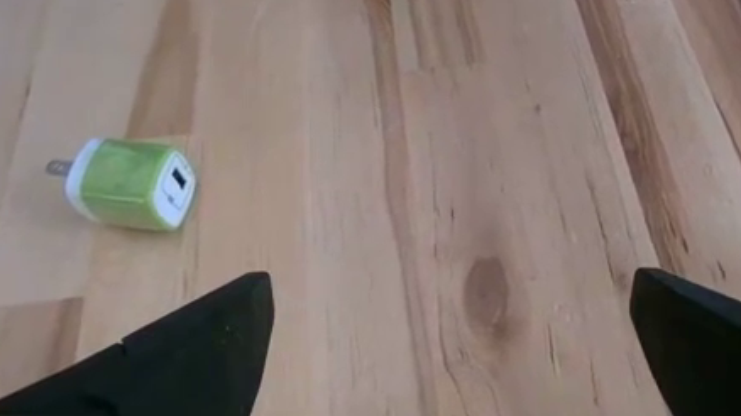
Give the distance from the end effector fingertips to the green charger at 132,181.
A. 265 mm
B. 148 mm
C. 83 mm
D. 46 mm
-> B
